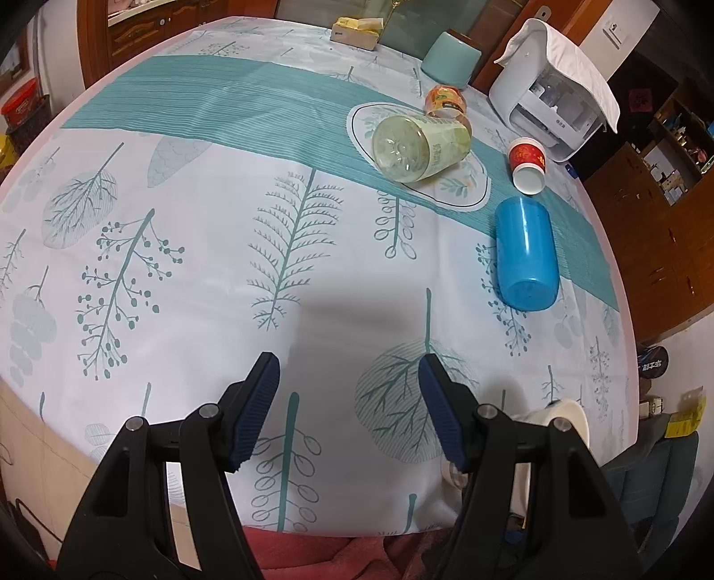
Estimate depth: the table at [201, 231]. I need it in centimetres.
Close to 20.3 cm.
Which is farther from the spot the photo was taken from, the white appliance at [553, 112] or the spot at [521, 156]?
The more distant is the white appliance at [553, 112].
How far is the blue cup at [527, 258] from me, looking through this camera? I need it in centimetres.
It's roughly 24.5 cm from the lens.
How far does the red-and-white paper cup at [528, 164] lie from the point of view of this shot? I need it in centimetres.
It's 37.8 cm away.
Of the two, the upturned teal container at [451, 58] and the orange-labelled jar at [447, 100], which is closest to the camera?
The orange-labelled jar.
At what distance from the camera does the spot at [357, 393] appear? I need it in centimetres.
Close to 19.1 cm.
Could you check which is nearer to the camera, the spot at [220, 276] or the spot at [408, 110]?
The spot at [220, 276], it seems.
